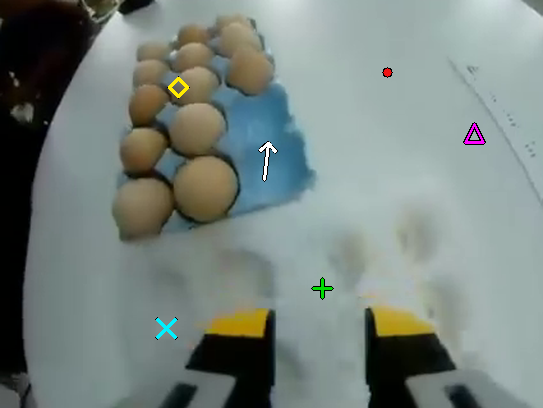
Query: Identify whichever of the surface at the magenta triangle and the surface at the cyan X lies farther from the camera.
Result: The surface at the magenta triangle.
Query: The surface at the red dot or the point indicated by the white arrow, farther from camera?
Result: The surface at the red dot.
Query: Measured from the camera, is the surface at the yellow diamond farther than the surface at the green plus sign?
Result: Yes.
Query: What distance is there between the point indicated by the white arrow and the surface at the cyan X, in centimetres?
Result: Approx. 13.8 centimeters.
